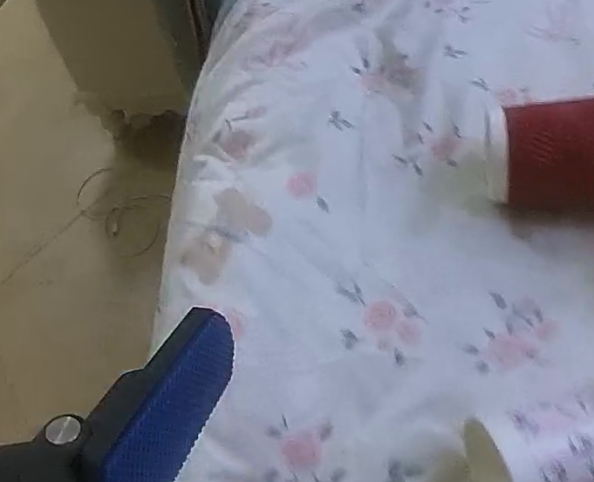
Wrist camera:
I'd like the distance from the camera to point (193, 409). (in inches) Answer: 4.1
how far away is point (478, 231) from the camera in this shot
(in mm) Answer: 320
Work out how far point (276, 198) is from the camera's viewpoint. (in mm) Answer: 333
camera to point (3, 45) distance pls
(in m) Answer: 1.335
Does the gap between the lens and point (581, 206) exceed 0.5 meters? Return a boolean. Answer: false
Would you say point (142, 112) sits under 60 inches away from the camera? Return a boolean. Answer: true
